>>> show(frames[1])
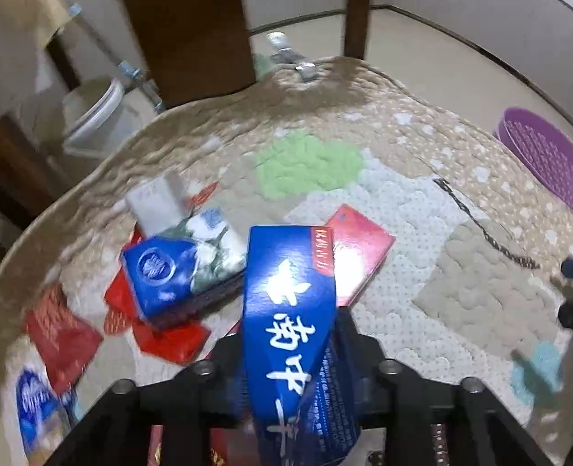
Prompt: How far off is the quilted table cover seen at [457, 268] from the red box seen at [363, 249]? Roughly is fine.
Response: My estimate is 81 mm.

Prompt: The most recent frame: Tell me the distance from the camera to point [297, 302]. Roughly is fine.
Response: Depth: 105 mm.

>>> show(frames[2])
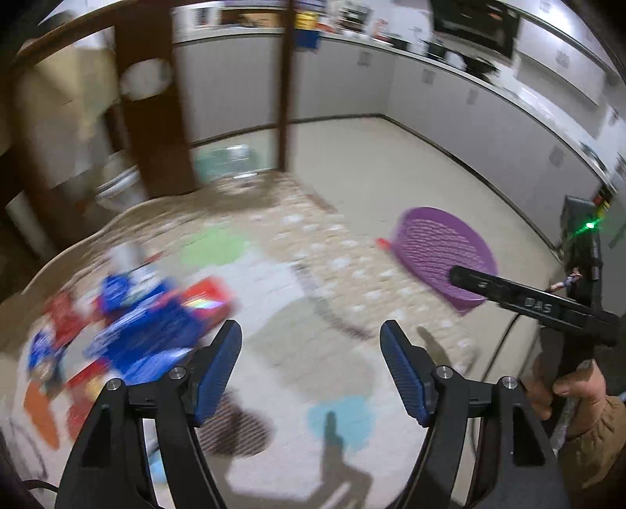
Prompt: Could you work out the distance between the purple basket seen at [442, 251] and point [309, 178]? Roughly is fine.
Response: roughly 872 mm

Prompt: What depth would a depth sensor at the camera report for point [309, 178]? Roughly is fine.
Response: It's about 1184 mm away.

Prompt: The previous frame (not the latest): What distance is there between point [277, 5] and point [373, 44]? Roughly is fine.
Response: Around 612 mm.

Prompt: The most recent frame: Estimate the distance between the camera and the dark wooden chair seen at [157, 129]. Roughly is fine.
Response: Somewhere near 221 mm.

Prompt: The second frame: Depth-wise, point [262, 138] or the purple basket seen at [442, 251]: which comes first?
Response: The purple basket seen at [442, 251] is closer to the camera.

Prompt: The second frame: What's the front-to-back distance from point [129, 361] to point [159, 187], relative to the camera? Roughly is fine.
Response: 135 mm behind.

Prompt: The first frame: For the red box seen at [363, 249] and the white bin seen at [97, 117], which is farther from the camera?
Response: Looks like the white bin.

